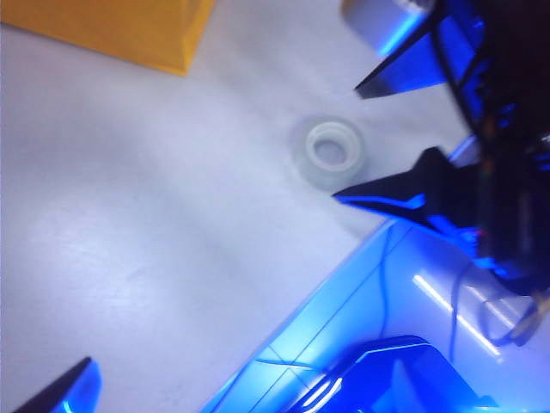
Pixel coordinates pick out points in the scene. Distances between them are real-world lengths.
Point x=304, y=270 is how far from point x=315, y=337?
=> Looks like 4.0 cm.
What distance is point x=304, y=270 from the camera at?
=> Estimated at 24.6 cm.
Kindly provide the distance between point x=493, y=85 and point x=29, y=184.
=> About 25.5 cm apart.
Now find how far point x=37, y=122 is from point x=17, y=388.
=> It comes to 15.8 cm.
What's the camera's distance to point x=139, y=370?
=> About 21.4 cm.
